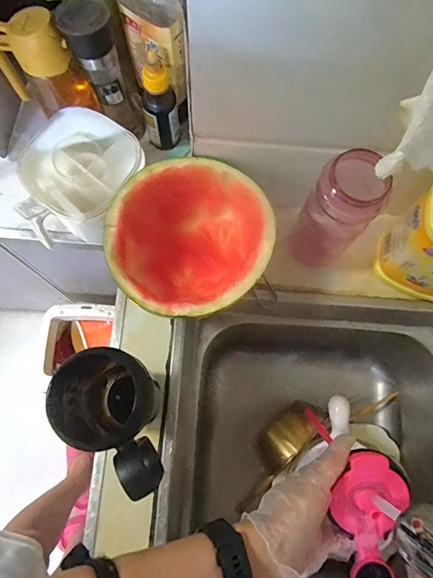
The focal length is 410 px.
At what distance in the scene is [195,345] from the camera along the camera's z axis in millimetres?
570

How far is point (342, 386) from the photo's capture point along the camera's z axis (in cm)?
72.7

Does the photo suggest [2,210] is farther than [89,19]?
Yes

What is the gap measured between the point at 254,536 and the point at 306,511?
51 millimetres

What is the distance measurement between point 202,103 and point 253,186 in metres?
0.12

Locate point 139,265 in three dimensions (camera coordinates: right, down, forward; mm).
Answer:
(-101, -30, 534)

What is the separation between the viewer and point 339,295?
0.57 metres

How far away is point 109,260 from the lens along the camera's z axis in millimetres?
464

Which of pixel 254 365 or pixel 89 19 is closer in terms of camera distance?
pixel 89 19

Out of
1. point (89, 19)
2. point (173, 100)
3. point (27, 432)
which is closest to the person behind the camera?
point (89, 19)

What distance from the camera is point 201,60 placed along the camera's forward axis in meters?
0.36

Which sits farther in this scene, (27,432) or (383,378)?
(27,432)

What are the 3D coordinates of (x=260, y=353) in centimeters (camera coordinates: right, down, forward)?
(8.2, 12.0, 76.2)

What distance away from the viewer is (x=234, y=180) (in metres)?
0.50

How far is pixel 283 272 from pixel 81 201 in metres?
0.29

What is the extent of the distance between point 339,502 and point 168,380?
0.24 meters

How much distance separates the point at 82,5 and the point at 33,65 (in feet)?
0.31

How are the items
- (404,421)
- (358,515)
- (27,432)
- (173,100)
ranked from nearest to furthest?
(358,515), (173,100), (404,421), (27,432)

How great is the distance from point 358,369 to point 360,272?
23.2 cm

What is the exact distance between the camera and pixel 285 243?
590mm

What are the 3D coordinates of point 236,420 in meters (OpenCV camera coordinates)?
(0.035, 0.231, 0.719)

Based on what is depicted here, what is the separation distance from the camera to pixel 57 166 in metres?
0.51

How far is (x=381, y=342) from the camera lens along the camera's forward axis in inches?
28.80
